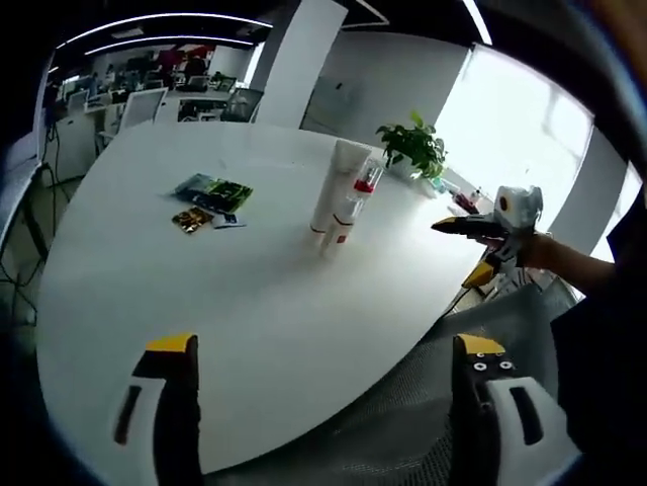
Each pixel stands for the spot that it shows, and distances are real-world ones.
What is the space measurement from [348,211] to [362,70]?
3.450m

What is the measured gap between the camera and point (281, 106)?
2.480 metres

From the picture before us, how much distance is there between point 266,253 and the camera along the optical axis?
32.9 centimetres

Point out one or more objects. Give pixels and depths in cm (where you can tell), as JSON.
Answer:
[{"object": "gold sachet", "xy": [191, 218], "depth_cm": 32.1}, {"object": "white round table", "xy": [202, 294], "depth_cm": 23.5}, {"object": "grey mesh chair", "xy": [516, 319]}, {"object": "potted plant", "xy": [412, 147], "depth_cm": 93.3}]

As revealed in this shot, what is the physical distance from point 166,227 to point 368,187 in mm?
352

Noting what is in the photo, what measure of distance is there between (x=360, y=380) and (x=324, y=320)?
0.310ft

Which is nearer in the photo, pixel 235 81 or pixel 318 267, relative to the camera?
pixel 318 267

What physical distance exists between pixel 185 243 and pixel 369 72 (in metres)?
3.454

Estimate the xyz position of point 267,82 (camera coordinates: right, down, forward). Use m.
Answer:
(-0.773, -2.062, 2.095)

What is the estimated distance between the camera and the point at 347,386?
21.0cm

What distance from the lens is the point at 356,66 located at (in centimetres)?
252.4

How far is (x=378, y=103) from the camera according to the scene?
8.146 ft

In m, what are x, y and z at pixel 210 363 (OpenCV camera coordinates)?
(-0.125, 0.129, 0.176)

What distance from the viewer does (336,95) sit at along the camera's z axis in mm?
2929

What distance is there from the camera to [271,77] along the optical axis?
207.1 cm

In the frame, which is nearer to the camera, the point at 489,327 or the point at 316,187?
the point at 489,327

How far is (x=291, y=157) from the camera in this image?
704 mm

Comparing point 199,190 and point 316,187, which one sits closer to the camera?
point 199,190
